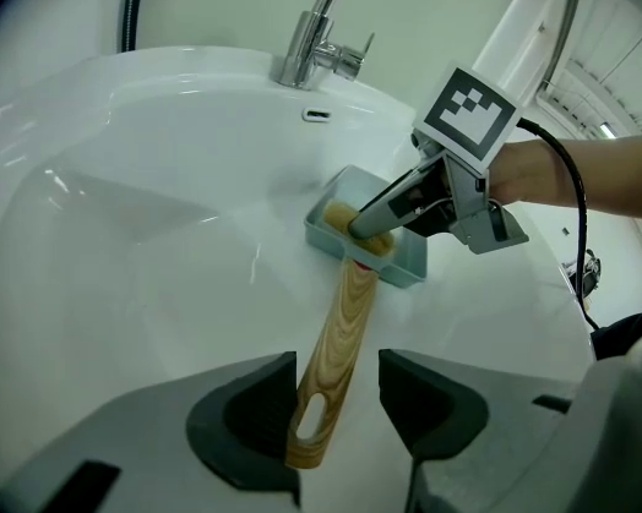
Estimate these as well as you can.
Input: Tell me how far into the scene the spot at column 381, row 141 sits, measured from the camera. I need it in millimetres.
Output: 353
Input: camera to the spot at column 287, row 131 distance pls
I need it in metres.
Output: 0.211
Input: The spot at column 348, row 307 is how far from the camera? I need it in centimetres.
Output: 14.5
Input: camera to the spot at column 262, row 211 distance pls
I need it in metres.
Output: 0.240
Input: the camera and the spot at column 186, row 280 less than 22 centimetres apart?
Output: yes
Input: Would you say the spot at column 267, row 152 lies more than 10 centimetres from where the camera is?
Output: yes
